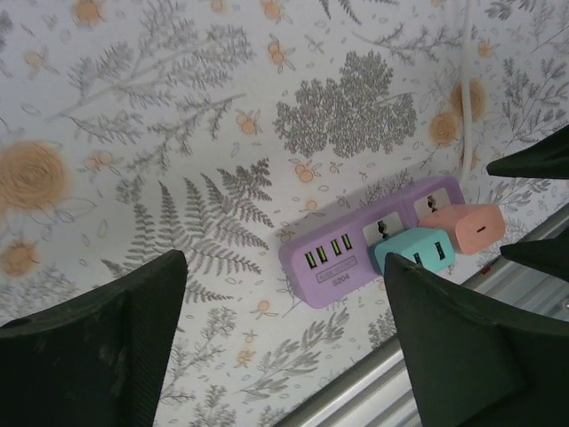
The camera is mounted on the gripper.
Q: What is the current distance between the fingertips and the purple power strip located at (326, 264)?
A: 114 mm
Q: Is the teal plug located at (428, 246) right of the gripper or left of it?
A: Right
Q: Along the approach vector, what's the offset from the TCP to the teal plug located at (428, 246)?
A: 50 mm
